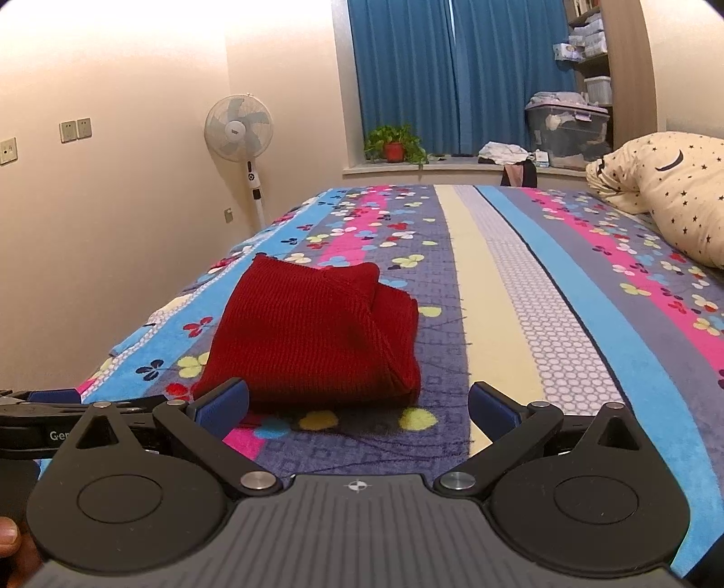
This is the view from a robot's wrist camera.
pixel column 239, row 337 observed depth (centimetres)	40.7
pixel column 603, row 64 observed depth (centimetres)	154.6
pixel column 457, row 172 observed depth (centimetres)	209.3
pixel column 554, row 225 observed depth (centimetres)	99.3
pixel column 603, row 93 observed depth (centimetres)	165.8
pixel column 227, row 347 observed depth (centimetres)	40.6
